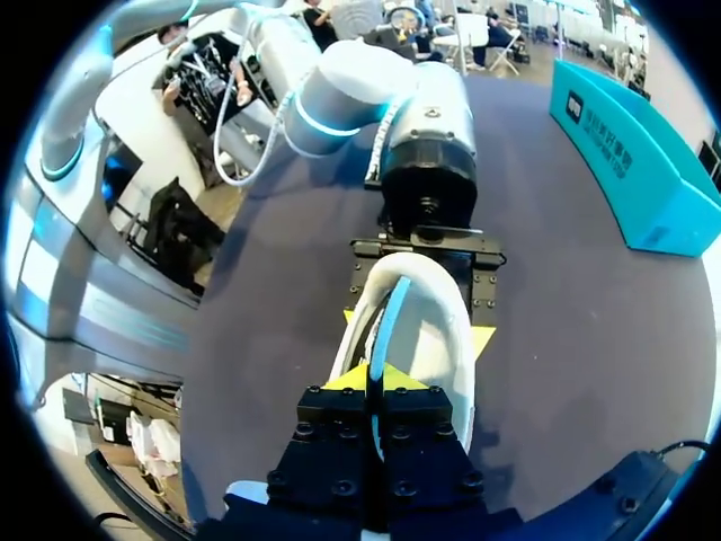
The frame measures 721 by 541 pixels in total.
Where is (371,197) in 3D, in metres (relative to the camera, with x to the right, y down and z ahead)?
(-0.007, -0.107, 0.307)

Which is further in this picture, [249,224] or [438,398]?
[249,224]

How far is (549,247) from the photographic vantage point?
0.214 m

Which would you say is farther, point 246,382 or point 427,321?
point 246,382

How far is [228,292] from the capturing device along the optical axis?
30.5cm

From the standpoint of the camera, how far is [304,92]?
212 millimetres

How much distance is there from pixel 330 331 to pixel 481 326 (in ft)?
0.488

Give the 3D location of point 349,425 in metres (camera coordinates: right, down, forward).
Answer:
(-0.009, 0.053, 0.072)

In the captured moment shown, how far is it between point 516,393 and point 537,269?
0.419 ft

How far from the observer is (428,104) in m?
0.196

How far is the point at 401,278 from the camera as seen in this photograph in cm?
11.4

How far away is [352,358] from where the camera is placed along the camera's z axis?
0.436ft

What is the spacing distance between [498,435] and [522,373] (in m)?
0.061

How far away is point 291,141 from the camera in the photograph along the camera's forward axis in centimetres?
27.6

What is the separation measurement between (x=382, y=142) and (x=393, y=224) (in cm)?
10.6

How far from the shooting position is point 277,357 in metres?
0.241

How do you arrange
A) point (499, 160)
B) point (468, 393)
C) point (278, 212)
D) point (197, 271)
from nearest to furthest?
point (468, 393)
point (499, 160)
point (278, 212)
point (197, 271)

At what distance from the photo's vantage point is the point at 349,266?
26.8 centimetres

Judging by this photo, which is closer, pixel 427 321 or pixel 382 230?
pixel 427 321

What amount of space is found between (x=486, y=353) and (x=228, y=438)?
32.0 centimetres

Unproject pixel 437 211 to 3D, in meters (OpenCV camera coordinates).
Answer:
(0.042, -0.045, 0.155)

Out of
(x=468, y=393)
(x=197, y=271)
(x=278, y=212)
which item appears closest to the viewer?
(x=468, y=393)

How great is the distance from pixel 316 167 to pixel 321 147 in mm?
108
